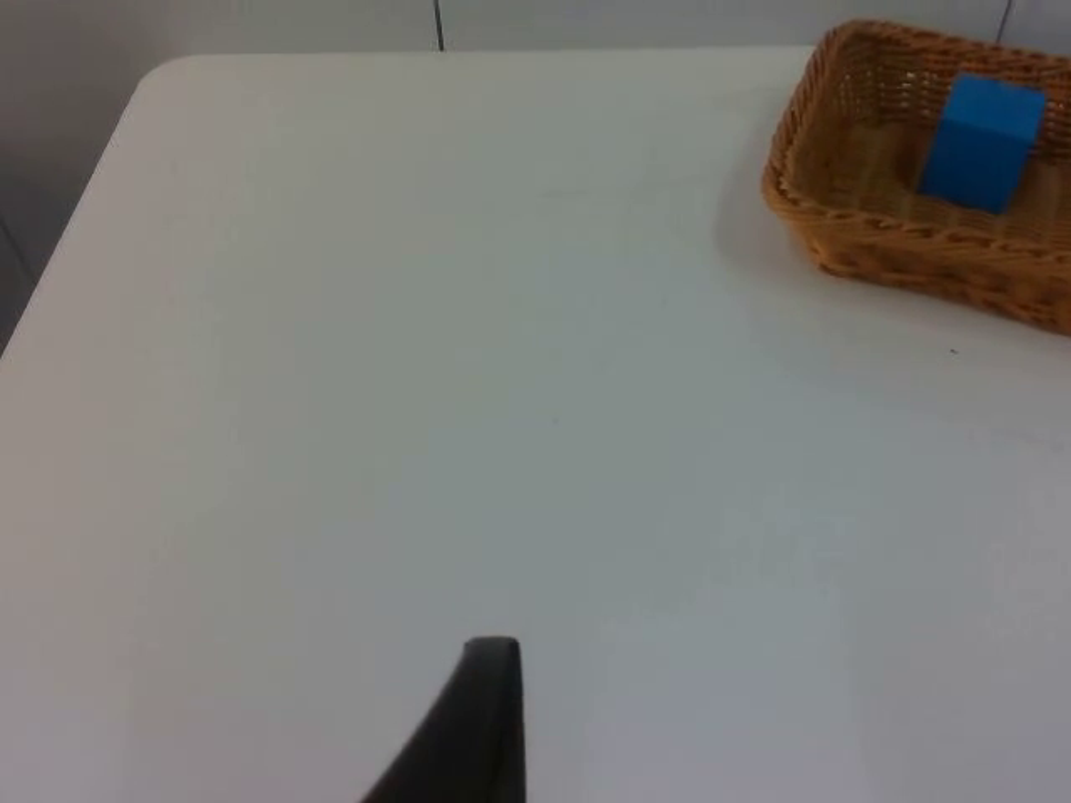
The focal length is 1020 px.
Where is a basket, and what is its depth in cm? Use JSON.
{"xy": [857, 126], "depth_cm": 64.2}
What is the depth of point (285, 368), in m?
0.55
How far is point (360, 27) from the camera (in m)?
0.74
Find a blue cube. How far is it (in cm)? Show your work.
Pixel: (988, 132)
Endpoints: (962, 204), (1003, 82)
Apparent size = √((1003 − 962)² + (204 − 82)²) = 129 px
True size ≈ 6.9 cm
Depth = focal length × true size ÷ apparent size = 1020 × 6.9 ÷ 129 = 54.6 cm
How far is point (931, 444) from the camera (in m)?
0.50
